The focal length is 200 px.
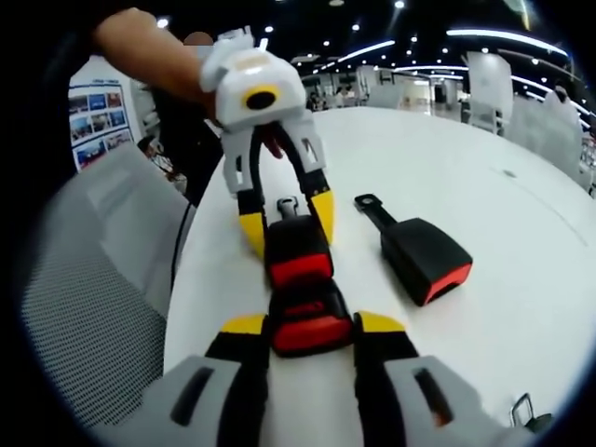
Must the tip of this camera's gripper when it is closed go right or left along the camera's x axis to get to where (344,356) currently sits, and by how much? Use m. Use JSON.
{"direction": "right", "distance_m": 0.021}

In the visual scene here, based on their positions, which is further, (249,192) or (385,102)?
(385,102)

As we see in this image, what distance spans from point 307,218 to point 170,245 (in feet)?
0.69

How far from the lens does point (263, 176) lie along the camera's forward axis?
37.9cm

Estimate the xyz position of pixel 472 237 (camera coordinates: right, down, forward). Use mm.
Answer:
(176, 10, 149)

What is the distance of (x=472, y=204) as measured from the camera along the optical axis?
19.0cm

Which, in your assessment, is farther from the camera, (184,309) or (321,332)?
(184,309)

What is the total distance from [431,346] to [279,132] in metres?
0.21

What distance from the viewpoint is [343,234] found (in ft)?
0.65

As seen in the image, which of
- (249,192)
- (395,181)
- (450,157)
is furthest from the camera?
(450,157)

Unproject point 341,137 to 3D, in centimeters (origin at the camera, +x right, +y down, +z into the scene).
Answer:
(11.0, -27.2, 53.7)

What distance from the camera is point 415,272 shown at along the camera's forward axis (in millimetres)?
113

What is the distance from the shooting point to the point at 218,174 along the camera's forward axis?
47.2cm

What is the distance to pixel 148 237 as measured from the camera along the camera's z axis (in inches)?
8.02

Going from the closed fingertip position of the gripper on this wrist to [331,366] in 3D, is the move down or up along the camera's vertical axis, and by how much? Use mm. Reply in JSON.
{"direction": "down", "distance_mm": 25}

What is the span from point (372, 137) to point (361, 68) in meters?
6.38

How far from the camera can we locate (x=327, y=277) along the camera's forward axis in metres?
0.14

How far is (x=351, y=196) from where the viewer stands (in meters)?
0.25

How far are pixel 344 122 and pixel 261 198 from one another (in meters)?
0.78

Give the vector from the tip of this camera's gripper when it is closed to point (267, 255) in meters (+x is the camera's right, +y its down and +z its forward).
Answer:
(-0.033, -0.040, 0.024)

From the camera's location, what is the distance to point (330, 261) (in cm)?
14.2

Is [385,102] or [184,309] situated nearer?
[184,309]

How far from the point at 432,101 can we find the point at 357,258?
21.464 feet

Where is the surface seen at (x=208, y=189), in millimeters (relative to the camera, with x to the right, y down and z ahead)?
(-217, -87, 398)

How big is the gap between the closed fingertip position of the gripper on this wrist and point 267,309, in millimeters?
37

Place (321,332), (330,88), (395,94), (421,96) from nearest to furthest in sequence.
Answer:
(321,332) < (395,94) < (421,96) < (330,88)

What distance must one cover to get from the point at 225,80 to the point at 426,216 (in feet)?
0.77
